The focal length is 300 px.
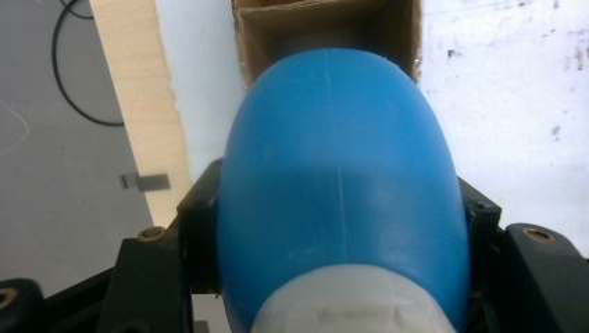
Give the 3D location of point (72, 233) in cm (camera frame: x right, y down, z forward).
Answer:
(-89.6, 27.1, 120.8)

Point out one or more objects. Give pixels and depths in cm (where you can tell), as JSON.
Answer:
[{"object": "bottle", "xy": [341, 201], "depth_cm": 6.5}, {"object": "open box", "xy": [257, 27]}]

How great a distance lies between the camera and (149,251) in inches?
2.60

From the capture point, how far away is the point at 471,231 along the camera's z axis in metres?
0.076

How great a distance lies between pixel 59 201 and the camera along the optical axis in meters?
1.166

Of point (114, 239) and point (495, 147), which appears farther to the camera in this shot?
point (114, 239)

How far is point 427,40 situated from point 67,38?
3.783 ft

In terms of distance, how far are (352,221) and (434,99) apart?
30.6 cm

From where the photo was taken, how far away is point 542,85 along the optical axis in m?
0.312

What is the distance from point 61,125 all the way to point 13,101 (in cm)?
18.2

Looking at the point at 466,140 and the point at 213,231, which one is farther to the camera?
the point at 466,140

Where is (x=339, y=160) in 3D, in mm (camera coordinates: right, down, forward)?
(10, -1, 68)

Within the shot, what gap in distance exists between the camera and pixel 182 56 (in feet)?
1.120

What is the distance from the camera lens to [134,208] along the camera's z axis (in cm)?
115.2

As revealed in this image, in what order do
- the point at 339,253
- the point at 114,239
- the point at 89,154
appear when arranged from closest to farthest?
the point at 339,253 < the point at 89,154 < the point at 114,239

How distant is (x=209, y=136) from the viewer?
364 millimetres

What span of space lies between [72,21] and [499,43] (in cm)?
119.3

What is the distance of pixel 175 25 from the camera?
33.3 centimetres
